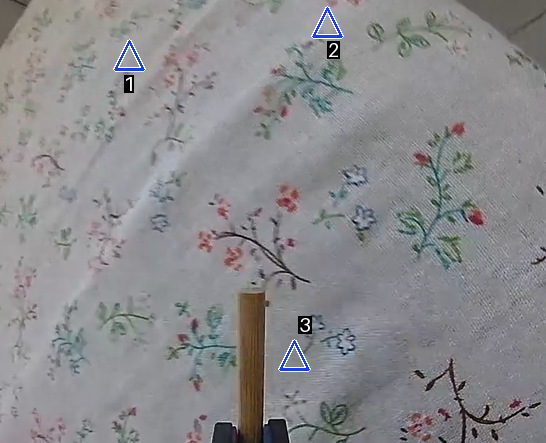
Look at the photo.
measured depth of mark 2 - 19.3 cm
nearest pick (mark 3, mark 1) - Mark 3
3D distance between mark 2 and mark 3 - 15.5 cm
